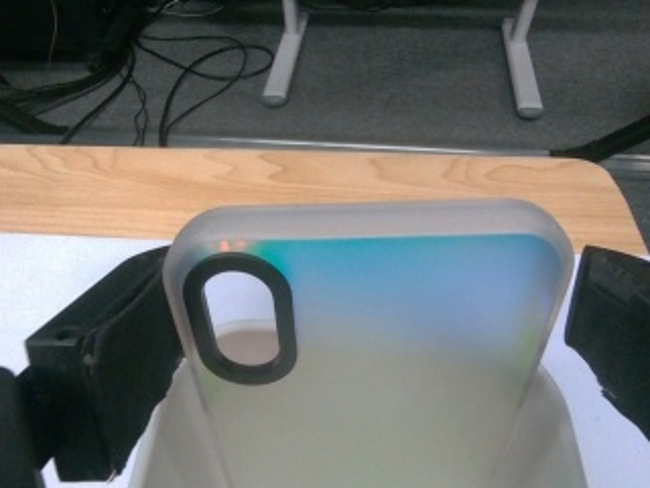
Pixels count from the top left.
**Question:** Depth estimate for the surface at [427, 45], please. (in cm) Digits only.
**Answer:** 149

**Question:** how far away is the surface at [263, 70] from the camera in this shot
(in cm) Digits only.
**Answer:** 144

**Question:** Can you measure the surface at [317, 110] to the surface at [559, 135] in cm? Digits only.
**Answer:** 70

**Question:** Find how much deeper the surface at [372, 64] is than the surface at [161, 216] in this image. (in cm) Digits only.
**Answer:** 115

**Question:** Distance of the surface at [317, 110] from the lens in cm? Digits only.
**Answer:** 132

